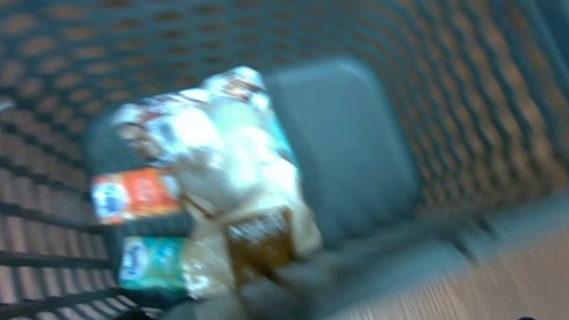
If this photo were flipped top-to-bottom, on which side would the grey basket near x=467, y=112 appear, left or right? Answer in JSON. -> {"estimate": "right"}
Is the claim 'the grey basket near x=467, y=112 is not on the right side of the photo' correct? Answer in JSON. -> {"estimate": "no"}
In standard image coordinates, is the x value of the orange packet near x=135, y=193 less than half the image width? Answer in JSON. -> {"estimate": "yes"}
